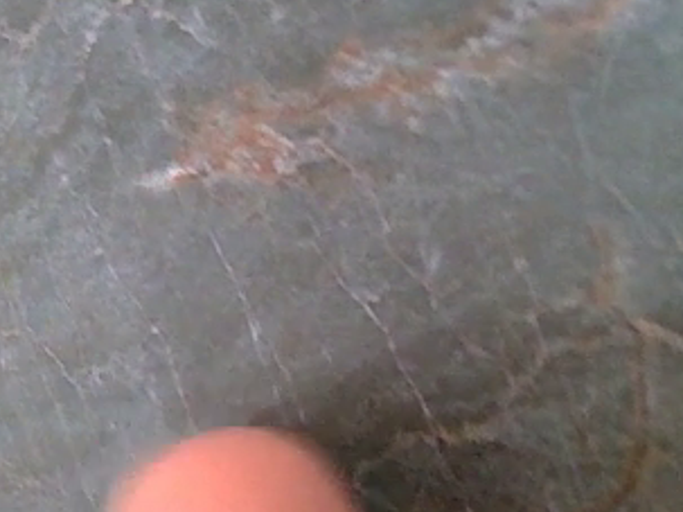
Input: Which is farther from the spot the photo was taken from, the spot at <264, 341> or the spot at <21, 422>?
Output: The spot at <21, 422>.
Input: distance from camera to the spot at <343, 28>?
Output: About 90 mm.
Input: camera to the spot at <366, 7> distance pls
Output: About 87 mm.
